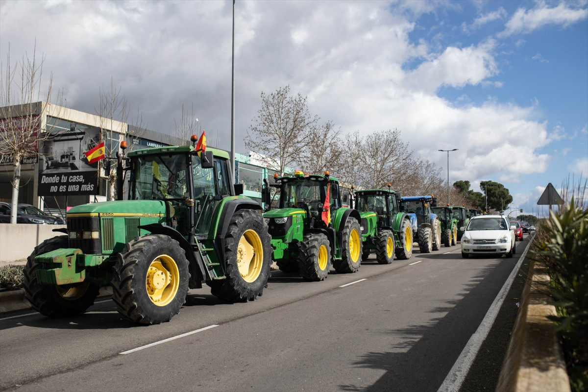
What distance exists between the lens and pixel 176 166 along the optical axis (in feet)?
27.6

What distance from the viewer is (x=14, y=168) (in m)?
15.4

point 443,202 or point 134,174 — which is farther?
point 443,202

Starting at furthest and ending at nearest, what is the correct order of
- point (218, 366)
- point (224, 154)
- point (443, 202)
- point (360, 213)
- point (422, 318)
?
point (443, 202)
point (360, 213)
point (224, 154)
point (422, 318)
point (218, 366)

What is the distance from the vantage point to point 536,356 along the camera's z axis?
10.4 feet

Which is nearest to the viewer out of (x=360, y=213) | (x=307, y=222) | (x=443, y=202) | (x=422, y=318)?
(x=422, y=318)

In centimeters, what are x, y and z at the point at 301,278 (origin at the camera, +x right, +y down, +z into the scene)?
(21, 232, 1316)

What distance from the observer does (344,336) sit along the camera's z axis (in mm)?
6316

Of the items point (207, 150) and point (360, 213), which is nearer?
point (207, 150)

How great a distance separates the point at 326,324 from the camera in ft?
23.2

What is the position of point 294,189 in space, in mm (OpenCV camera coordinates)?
(7, -172, 13195)

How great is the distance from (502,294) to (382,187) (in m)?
27.0

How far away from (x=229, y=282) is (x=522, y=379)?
6.26 metres

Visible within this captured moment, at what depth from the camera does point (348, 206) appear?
58.0 feet

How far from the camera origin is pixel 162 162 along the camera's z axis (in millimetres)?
8523

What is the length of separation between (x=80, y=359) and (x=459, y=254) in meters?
18.5

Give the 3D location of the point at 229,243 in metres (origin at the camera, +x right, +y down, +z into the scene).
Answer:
(-1.17, 0.87, 8.52)

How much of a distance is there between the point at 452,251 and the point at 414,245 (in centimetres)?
711

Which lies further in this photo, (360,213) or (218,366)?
(360,213)

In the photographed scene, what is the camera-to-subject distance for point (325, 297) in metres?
9.60

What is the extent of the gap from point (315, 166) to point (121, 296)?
63.1 ft

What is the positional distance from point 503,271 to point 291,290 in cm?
692

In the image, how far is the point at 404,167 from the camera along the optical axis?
3744cm
